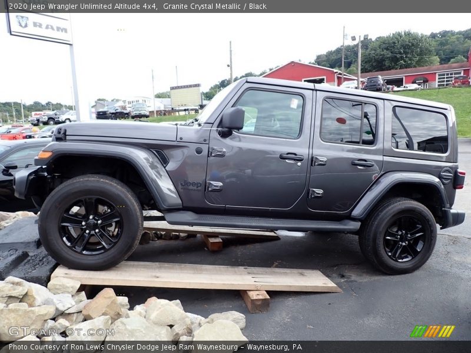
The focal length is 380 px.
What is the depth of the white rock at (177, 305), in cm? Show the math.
Edges: (170, 301), (183, 310)
True size ≈ 13.9 cm
Apparent size = √((183 - 170)² + (310 - 301)²) = 16 px
Distance from the camera = focal length · true size / apparent size = 380 · 13.9 / 16 = 330.1 cm
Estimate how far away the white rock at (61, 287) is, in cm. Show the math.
Edges: (47, 285), (80, 286)
True size ≈ 27.2 cm
Apparent size = √((80 - 47)² + (286 - 285)²) = 33 px
Distance from the camera = focal length · true size / apparent size = 380 · 27.2 / 33 = 313.2 cm
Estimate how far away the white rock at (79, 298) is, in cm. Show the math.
Edges: (73, 299), (85, 294)
True size ≈ 11.2 cm
Apparent size = √((85 - 73)² + (299 - 294)²) = 13 px
Distance from the camera = focal length · true size / apparent size = 380 · 11.2 / 13 = 327.4 cm
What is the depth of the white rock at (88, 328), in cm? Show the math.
Edges: (67, 328), (109, 328)
True size ≈ 29.7 cm
Apparent size = 109 - 67 = 42 px
Distance from the camera = focal length · true size / apparent size = 380 · 29.7 / 42 = 268.7 cm
